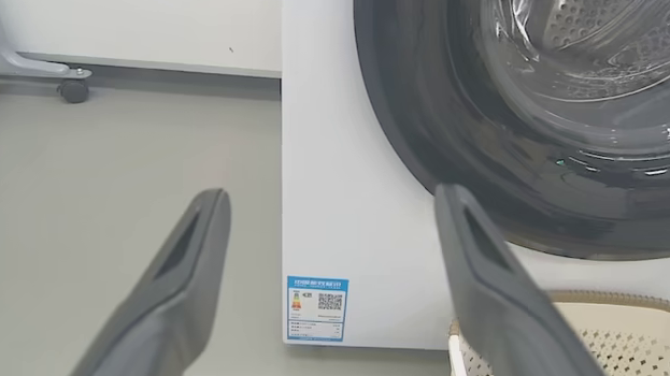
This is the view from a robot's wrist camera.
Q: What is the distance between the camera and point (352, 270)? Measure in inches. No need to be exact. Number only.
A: 22
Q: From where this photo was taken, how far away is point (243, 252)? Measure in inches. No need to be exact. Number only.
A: 30
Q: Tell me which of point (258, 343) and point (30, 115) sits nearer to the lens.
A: point (258, 343)
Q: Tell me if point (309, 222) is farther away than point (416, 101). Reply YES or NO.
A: YES
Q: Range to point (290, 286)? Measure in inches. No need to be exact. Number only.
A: 22
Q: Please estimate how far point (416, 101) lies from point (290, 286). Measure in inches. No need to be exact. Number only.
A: 10
